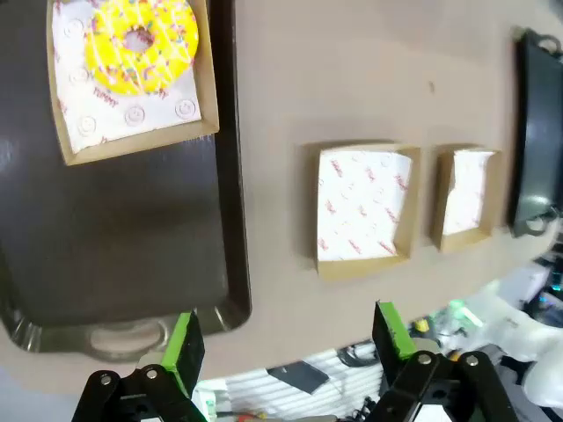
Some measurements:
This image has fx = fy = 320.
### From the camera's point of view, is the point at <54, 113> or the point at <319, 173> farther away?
point at <319, 173>

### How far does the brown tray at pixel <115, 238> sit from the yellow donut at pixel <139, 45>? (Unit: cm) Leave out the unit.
17.8

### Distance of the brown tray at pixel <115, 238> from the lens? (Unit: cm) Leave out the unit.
27.9

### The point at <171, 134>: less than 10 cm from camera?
no

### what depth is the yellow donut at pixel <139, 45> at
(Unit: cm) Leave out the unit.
20.6

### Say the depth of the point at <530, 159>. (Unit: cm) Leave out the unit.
46.4

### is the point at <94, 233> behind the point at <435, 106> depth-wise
no

